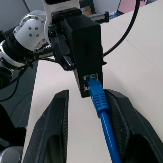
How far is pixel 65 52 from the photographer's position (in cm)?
12.3

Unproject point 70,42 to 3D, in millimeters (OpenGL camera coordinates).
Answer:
(-9, 32, -110)

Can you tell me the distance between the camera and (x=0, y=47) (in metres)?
0.242

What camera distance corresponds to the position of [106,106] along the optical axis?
83mm

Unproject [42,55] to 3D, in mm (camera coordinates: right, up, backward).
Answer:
(-50, 33, -167)

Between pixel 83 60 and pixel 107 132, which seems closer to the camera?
pixel 107 132

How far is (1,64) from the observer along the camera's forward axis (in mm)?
253

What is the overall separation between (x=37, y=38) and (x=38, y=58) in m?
0.073

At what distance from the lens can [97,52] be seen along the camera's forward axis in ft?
0.360

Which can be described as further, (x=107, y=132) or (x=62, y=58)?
(x=62, y=58)

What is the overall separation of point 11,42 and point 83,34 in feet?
0.617

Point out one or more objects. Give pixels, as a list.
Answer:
- blue Ethernet cable (100, 98)

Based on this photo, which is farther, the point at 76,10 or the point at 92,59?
the point at 76,10

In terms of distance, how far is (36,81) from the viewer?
0.481 meters

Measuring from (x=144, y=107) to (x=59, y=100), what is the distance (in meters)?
0.266

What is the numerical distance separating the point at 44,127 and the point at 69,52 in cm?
7.9

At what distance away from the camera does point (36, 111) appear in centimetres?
37.4

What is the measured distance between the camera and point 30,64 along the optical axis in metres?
0.268
